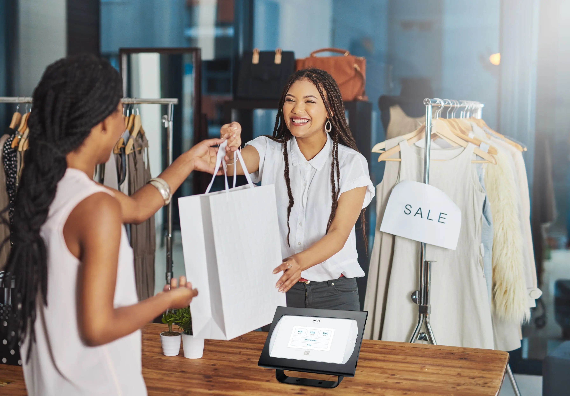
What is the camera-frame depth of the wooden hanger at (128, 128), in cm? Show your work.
Opposite edges: (131, 114), (117, 153)
True span across the line of sight ≈ 24.1 cm
Span in the image = √((131 − 117)² + (153 − 114)²) = 41 px
Focal length ≈ 560 px
Depth = focal length × true span / span in the image = 560 × 24.1 / 41 = 329.2 cm
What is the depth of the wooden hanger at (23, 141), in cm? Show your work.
Opposite edges: (27, 127), (23, 152)
True span across the line of sight ≈ 14.2 cm
Span in the image = √((27 − 23)² + (152 − 127)²) = 25 px
Depth = focal length × true span / span in the image = 560 × 14.2 / 25 = 318.1 cm
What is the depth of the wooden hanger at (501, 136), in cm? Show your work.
Opposite edges: (470, 117), (525, 151)
True span across the line of sight ≈ 33.7 cm
Span in the image = √((525 − 470)² + (151 − 117)²) = 65 px
Depth = focal length × true span / span in the image = 560 × 33.7 / 65 = 290.3 cm
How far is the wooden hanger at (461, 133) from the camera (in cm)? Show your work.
Opposite edges: (439, 118), (496, 153)
True span across the line of sight ≈ 32.9 cm
Span in the image = √((496 − 439)² + (153 − 118)²) = 67 px
Depth = focal length × true span / span in the image = 560 × 32.9 / 67 = 275.0 cm
